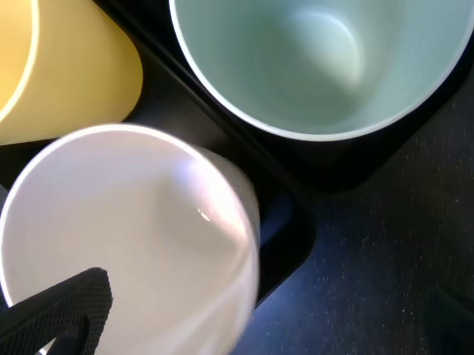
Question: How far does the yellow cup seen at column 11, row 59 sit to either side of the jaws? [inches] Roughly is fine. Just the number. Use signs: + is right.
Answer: -4

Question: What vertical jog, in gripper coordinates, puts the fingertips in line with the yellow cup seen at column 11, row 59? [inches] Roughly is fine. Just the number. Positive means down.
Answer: -2

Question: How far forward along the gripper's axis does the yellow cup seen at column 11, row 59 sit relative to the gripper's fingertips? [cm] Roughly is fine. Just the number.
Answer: 7

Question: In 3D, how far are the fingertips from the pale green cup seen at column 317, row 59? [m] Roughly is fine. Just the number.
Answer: 0.11

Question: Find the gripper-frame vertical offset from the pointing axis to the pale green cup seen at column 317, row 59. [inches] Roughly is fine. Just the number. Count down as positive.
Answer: -2

